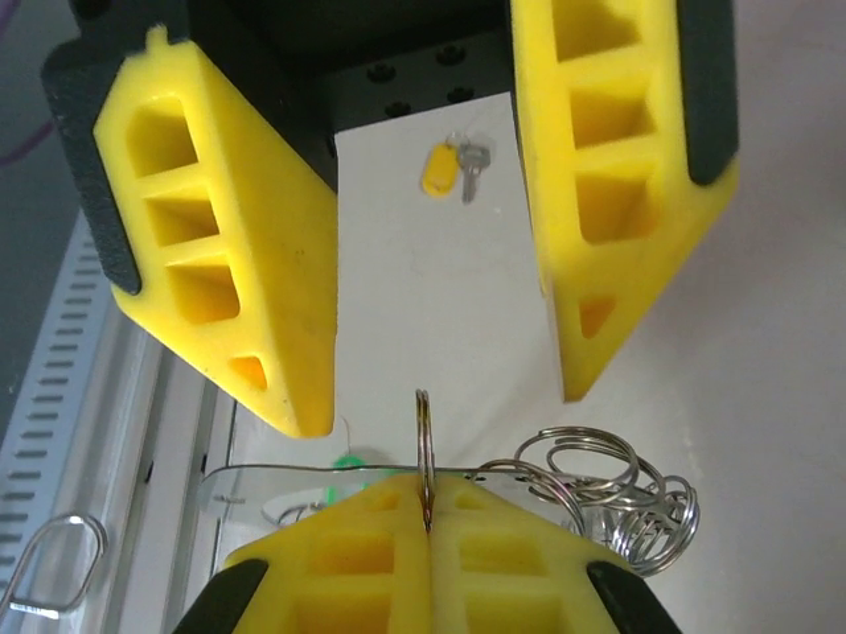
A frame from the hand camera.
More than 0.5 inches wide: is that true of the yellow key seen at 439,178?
Yes.
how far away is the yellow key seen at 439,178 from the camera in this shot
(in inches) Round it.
It's about 15 inches away.
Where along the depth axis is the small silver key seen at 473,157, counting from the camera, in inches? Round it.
Approximately 15 inches.
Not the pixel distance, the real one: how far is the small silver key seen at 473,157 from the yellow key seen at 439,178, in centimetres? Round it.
Just about 3 centimetres.
